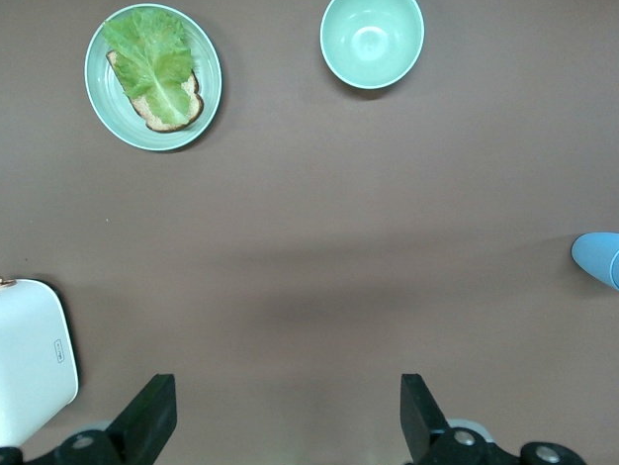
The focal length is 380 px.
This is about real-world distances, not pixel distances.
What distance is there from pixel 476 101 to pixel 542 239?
237 mm

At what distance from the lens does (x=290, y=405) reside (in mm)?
664

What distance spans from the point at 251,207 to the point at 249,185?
0.034 m

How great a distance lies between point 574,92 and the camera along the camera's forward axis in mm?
545

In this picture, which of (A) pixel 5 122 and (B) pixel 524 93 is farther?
(A) pixel 5 122

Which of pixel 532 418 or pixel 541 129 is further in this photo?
pixel 532 418

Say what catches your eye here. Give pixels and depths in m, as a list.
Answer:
- white toaster [29,358]: 0.556 m
- pale green bowl [371,39]: 0.536 m
- pale green plate [207,73]: 0.559 m

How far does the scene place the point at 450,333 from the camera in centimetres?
62.4

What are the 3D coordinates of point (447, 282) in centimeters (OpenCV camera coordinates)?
(22.1, 8.0, 60.8)

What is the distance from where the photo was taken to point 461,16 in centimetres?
53.4

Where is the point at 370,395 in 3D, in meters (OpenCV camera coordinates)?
(0.105, 0.280, 0.652)

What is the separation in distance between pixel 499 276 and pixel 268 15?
0.527 m

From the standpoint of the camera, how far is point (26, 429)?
0.545m

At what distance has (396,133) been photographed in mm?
569

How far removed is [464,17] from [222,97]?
1.188ft

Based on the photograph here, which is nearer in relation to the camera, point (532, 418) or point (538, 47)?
point (538, 47)

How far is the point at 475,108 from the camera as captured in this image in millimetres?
556

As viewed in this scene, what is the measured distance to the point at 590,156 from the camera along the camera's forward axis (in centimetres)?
56.1
